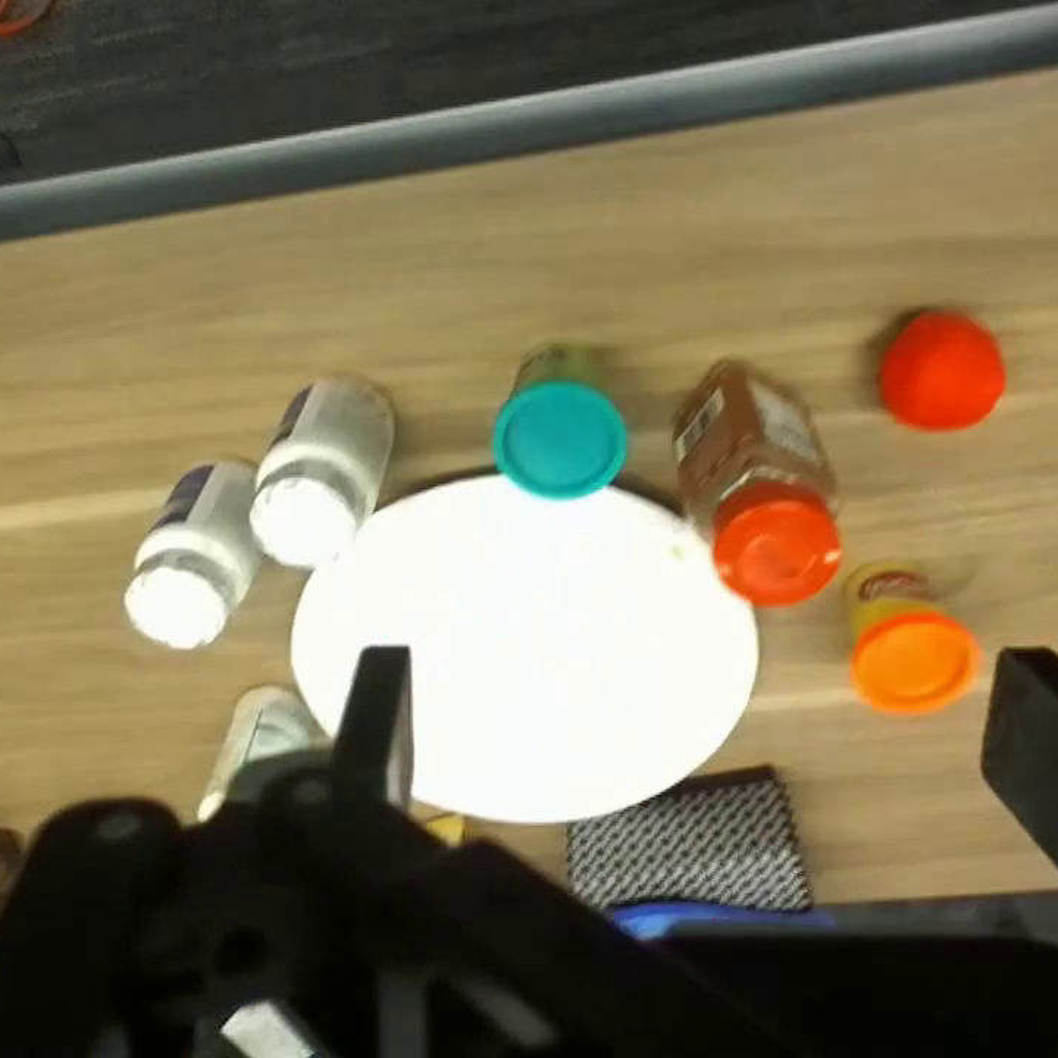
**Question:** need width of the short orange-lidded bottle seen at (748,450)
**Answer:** Around 5.3cm across.

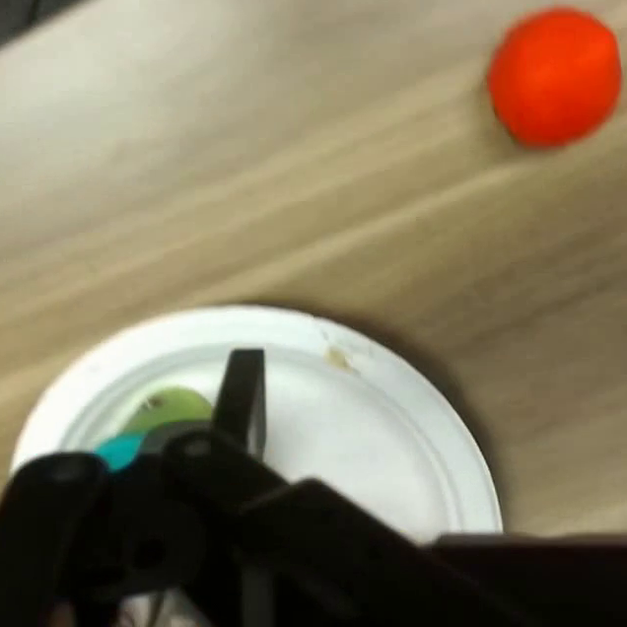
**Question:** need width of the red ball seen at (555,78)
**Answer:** Around 4.2cm across.

